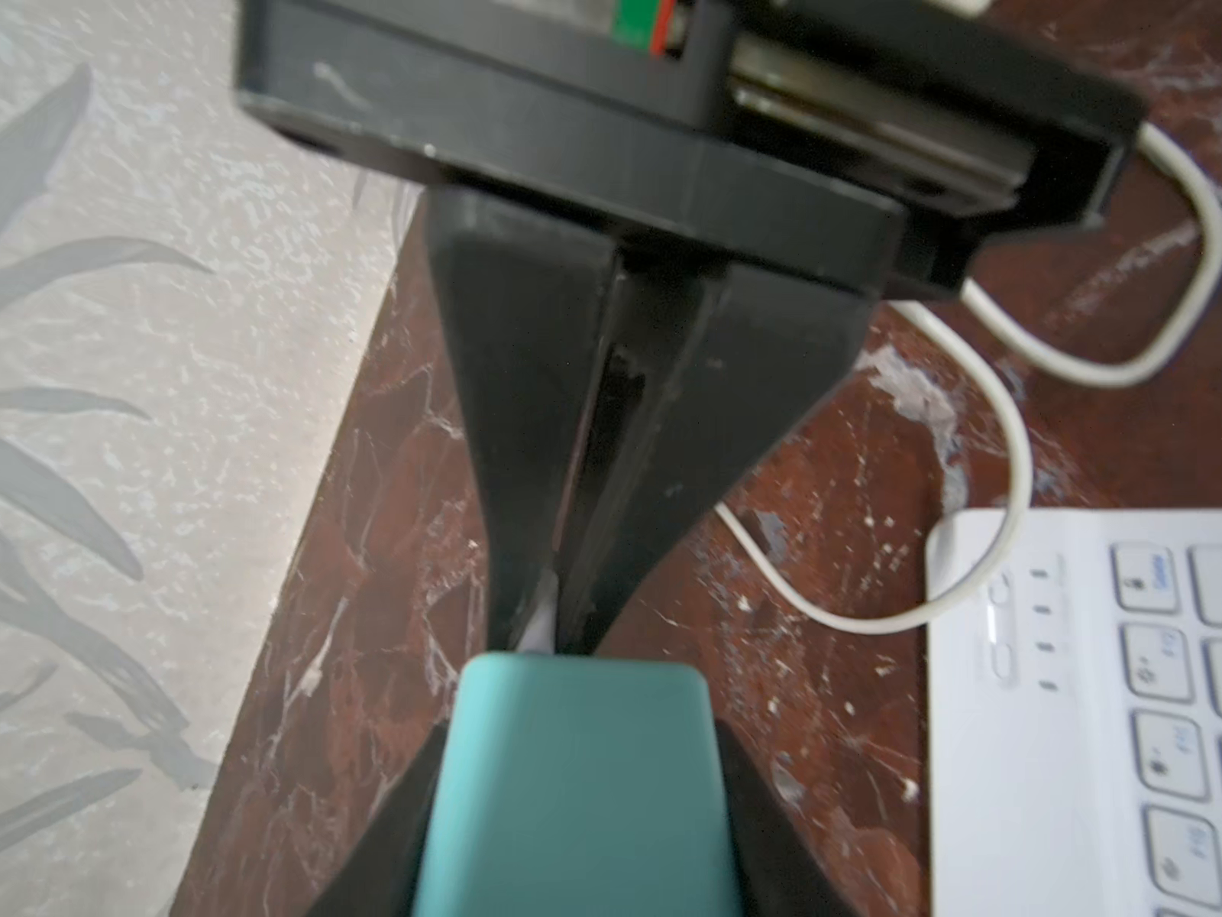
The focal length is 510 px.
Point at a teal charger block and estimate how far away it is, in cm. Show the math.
Pixel: (578, 819)
Opposite edges: (437, 785), (723, 785)
Size in the image = 723 − 437 = 286 px
True size ≈ 4.0 cm
Distance from the camera = focal length × true size / size in the image = 510 × 4.0 / 286 = 7.1 cm
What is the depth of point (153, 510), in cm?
40.5
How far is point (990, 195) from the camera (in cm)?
6.2
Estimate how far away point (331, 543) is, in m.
0.397
